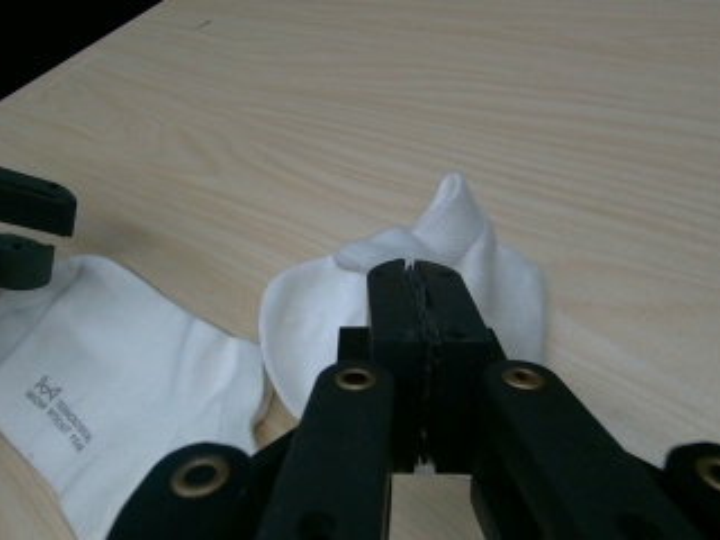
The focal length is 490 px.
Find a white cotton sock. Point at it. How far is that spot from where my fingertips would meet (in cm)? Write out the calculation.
Where the fingertips would meet: pixel (404, 298), depth ≈ 11.2 cm
White cotton sock: pixel (109, 381), depth ≈ 20.6 cm
Ahead = object depth - fingertip depth = 20.6 - 11.2 = 9.4 cm
Right of the fingertips ≈ -11.8 cm
Down from the fingertips ≈ 4.1 cm
Total distance = sqrt(ahead^2 + right^2 + down^2) = sqrt(9.4^2 + (-11.8)^2 + 4.1^2) = 15.6 cm
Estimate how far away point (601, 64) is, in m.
0.27
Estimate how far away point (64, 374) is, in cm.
21.5
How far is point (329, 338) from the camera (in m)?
0.17
